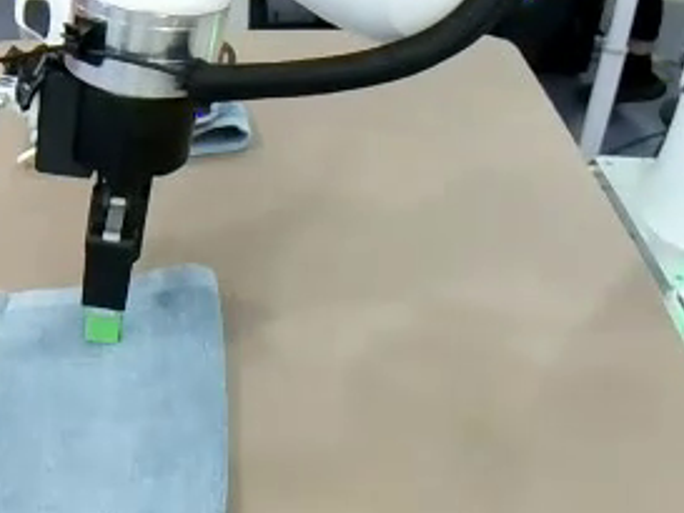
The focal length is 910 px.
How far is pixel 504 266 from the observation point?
0.684 m

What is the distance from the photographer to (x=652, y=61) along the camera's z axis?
2921 millimetres

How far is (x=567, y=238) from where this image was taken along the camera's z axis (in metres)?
0.720

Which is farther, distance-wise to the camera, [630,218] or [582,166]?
[630,218]

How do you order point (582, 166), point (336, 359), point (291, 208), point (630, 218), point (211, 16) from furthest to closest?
point (630, 218)
point (582, 166)
point (291, 208)
point (336, 359)
point (211, 16)

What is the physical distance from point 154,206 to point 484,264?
10.27 inches

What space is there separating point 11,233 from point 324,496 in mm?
339

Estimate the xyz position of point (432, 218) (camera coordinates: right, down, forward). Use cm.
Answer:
(7.2, -3.1, 72.3)

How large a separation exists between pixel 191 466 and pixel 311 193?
0.957ft

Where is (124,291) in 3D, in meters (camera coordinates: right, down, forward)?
(-0.131, 0.020, 0.536)

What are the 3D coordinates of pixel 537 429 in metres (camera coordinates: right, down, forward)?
(0.124, 0.106, 0.558)

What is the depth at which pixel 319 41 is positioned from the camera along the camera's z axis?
97.7cm

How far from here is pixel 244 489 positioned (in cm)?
50.3

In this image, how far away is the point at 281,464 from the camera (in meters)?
0.520

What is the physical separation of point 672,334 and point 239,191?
0.355 meters

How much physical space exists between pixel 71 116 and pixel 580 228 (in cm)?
42.3

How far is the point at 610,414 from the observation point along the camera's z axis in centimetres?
57.2

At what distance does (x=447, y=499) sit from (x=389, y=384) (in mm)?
96

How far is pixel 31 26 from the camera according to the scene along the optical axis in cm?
50.5

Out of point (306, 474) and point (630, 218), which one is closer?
point (306, 474)

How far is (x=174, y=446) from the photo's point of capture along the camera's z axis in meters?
0.519

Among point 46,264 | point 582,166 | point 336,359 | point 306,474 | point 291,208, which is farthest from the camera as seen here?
point 582,166

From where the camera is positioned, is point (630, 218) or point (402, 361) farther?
point (630, 218)
